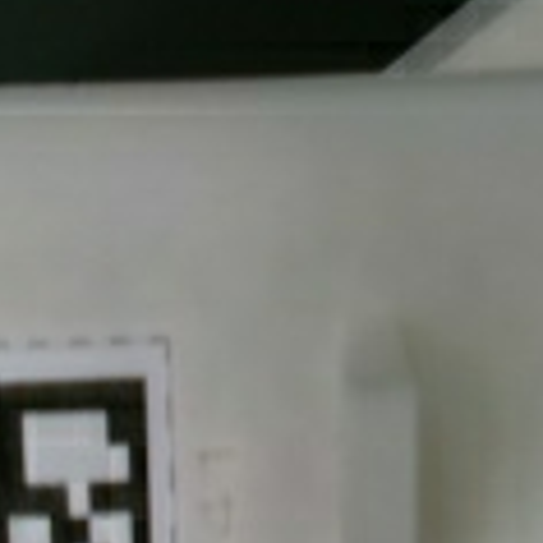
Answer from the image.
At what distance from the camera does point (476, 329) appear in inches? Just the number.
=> 3
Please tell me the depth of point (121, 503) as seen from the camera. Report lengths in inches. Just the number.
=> 4
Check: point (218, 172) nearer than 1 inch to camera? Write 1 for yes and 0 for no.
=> 0
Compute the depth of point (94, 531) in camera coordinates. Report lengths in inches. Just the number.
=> 4
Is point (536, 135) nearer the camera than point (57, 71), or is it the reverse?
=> point (536, 135)
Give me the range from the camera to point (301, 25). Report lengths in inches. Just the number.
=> 6
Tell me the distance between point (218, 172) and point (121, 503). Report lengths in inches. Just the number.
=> 1
